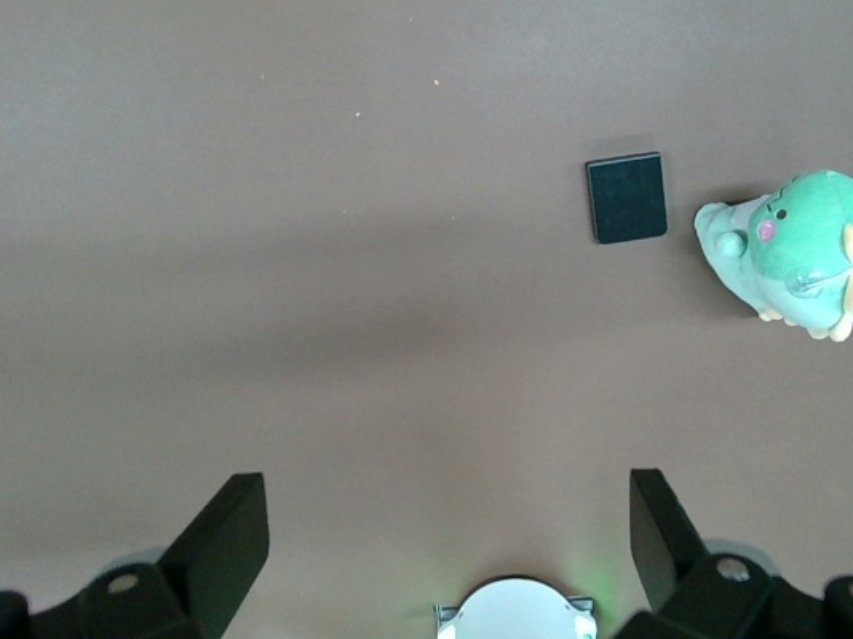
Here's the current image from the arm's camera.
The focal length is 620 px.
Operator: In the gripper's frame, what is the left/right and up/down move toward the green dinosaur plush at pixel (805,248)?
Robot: It's 24.9 centimeters right and 3.3 centimeters up.
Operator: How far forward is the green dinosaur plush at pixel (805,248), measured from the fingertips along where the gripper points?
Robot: About 29.8 centimeters.
